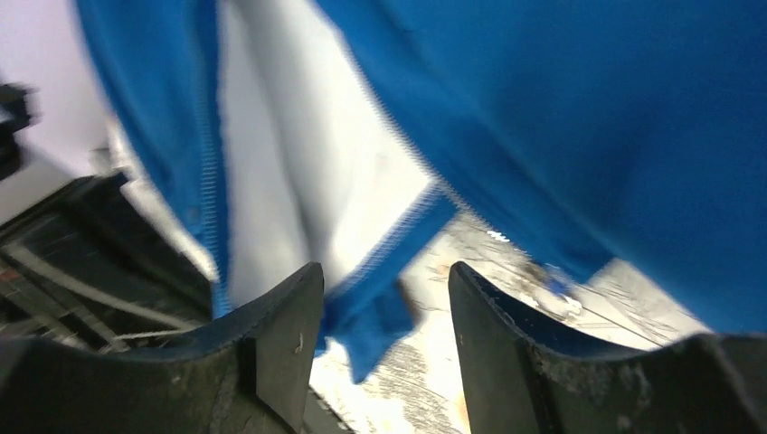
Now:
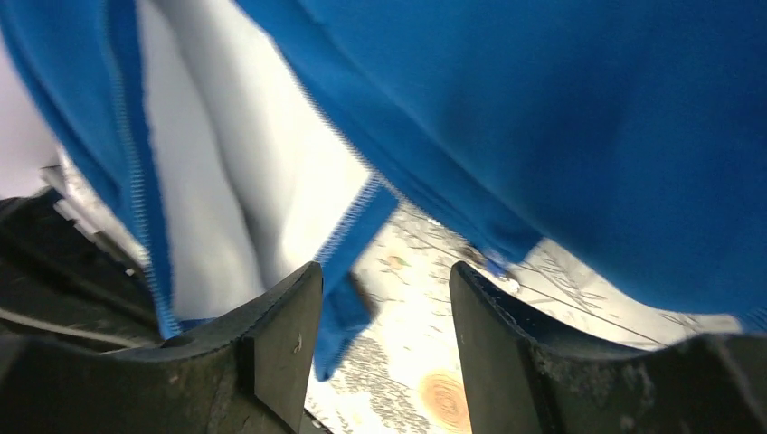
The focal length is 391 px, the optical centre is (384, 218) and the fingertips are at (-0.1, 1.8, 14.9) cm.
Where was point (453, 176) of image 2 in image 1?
[521, 190]
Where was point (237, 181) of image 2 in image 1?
[293, 179]
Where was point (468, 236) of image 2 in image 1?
[531, 252]
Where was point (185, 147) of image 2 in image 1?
[250, 141]
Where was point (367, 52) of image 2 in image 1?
[452, 59]
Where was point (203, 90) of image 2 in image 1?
[268, 84]
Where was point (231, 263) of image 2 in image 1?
[284, 257]
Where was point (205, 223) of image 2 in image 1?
[263, 215]
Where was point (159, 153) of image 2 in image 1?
[231, 143]
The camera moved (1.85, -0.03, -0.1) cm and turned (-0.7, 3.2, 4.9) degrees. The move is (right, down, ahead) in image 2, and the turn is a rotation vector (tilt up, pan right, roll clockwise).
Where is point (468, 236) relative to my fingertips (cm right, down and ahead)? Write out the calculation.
In image 1: (531, 252)
Lens distortion: small
Corrected for the turn = (531, 252) rotated by (0.7, -3.2, -4.9) degrees = (509, 235)
Parallax in x = 509 - 468 = 41 px
Pixels from centre = 509 - 384 = 125 px
Depth = (focal length * move right - pixels from centre * move ahead) / parallax = (391 * 1.85 - 125 * (-0.1)) / 41 = (723.35 - (-12.5)) / 41 = 735.85 / 41 = 17.9 cm
Right of the camera = (x - centre x) * depth / focal length = (468 - 384) * 17.9 / 391 = 3.8 cm
Down from the camera = (y - centre y) * depth / focal length = (236 - 218) * 17.9 / 391 = 0.8 cm
Offset = (right, down, depth) - fingertips = (3.8, 0.8, 17.9) - (-0.1, 1.8, 14.9) = (3.9, -1.0, 3.0) cm
Is that point where the fingertips would close? no
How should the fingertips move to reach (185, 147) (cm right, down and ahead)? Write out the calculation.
In image 1: (250, 141)
Lens distortion: small
Corrected for the turn = (250, 141) rotated by (0.7, -3.2, -4.9) degrees = (218, 147)
Parallax in x = 218 - 185 = 33 px
Pixels from centre = 218 - 384 = -166 px
Depth = (focal length * move right - pixels from centre * move ahead) / parallax = (391 * 1.85 - (-166) * (-0.1)) / 33 = (723.35 - 16.6) / 33 = 706.75 / 33 = 21.4 cm
Right of the camera = (x - centre x) * depth / focal length = (185 - 384) * 21.4 / 391 = -10.9 cm
Down from the camera = (y - centre y) * depth / focal length = (147 - 218) * 21.4 / 391 = -3.9 cm
Offset = (right, down, depth) - fingertips = (-10.9, -3.9, 21.4) - (-0.1, 1.8, 14.9) = (-10.8, -5.7, 6.5) cm
Is that point where the fingertips would close? no
